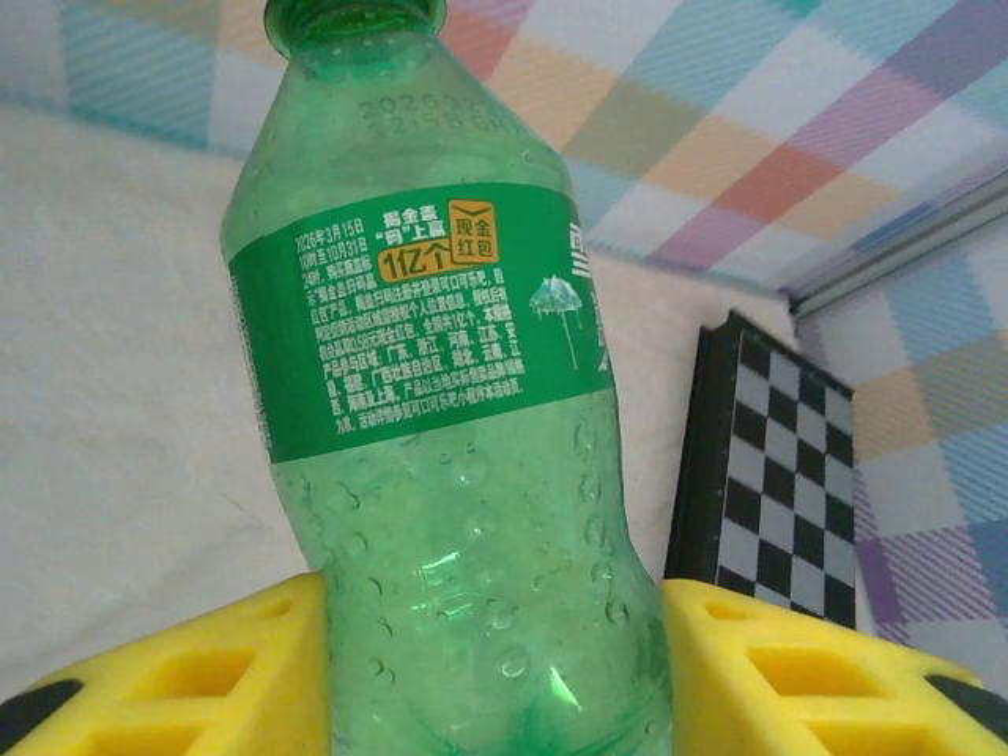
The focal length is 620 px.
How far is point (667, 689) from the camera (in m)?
0.087
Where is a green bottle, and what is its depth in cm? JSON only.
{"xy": [407, 263], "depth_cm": 7.9}
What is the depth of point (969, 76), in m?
0.478
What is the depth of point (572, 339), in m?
0.088
